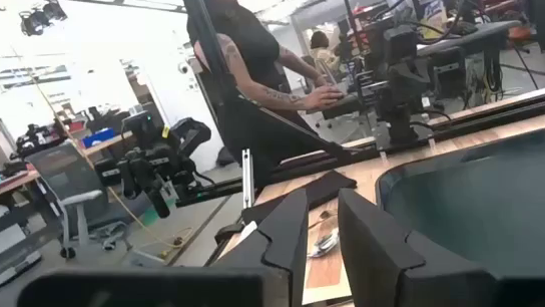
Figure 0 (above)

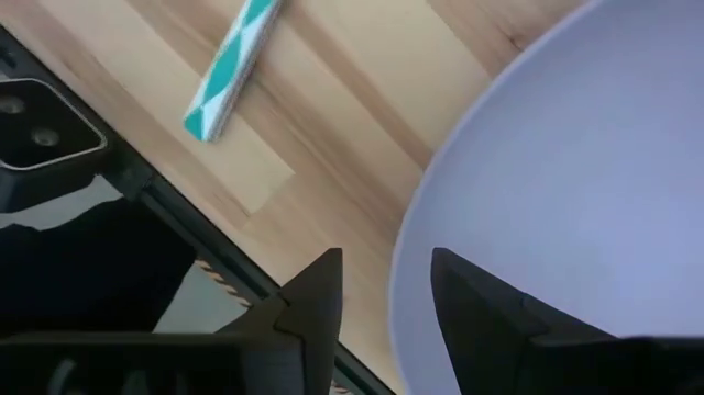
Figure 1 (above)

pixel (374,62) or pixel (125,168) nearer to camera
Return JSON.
{"answer": "pixel (374,62)"}
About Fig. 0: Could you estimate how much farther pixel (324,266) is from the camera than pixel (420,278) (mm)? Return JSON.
{"answer_mm": 392}
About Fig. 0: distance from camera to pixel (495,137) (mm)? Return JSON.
{"answer_mm": 612}
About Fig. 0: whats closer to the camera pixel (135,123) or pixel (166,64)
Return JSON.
{"answer": "pixel (135,123)"}
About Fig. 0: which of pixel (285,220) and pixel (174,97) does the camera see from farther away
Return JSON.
{"answer": "pixel (174,97)"}
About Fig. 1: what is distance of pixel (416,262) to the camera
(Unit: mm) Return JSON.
{"answer_mm": 145}
